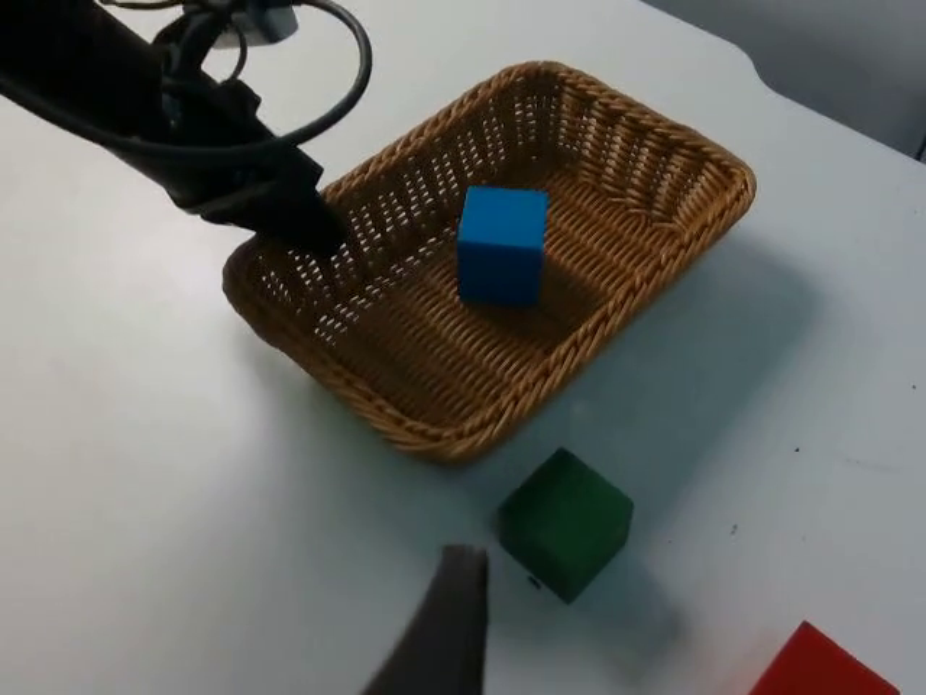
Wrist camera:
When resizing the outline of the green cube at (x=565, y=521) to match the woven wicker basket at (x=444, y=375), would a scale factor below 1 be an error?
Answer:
yes
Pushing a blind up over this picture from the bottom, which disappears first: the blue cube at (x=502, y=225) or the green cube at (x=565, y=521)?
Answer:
the green cube
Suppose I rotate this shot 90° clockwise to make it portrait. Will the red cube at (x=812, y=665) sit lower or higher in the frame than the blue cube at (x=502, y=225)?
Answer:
lower
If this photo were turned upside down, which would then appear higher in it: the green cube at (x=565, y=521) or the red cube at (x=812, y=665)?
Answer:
the red cube
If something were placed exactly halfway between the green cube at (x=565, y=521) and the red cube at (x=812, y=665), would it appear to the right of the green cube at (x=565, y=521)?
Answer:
yes
